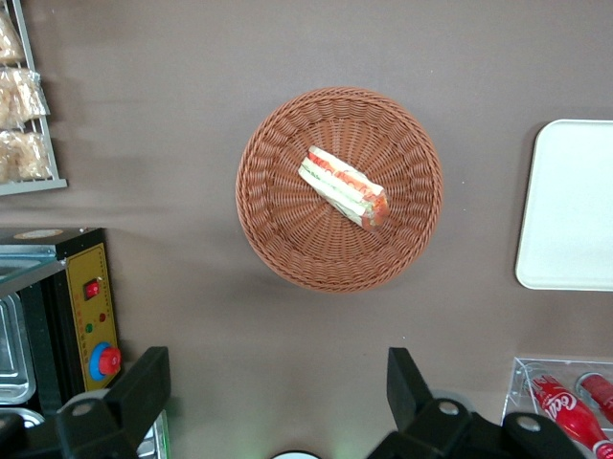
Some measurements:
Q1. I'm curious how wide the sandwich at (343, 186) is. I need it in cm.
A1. 5.6 centimeters

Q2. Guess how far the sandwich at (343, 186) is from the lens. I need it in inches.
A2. 18.9 inches

